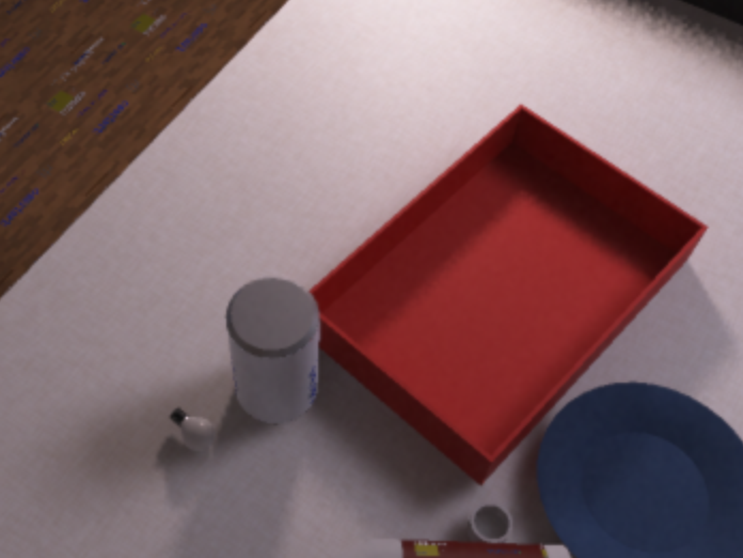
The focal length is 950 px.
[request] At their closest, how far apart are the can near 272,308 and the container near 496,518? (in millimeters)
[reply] 149 mm
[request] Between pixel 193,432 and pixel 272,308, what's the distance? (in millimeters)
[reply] 127 mm
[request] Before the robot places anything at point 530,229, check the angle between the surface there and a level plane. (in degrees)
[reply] 0 deg
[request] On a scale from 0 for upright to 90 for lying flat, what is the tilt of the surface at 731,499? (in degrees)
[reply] 67 deg
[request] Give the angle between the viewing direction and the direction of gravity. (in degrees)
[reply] 32 deg
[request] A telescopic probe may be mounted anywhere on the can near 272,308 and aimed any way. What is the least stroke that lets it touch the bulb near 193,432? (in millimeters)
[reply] 29 mm
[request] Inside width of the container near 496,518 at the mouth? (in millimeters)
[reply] 25 mm
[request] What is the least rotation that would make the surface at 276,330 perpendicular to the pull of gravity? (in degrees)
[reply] 0 deg
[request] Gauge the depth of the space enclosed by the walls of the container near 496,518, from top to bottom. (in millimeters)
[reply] 15 mm
